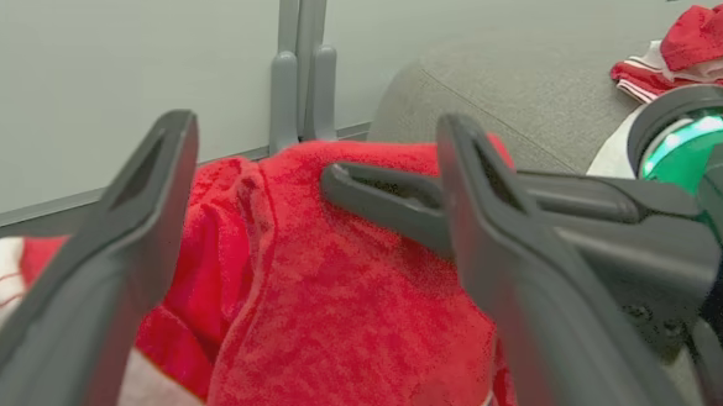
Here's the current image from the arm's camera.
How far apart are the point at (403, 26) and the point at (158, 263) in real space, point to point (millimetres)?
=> 947
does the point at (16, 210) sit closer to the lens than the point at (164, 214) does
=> no
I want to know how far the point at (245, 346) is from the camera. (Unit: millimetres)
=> 150
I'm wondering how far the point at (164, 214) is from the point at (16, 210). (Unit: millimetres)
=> 803
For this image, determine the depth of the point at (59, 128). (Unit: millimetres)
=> 742
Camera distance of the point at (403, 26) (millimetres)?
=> 982
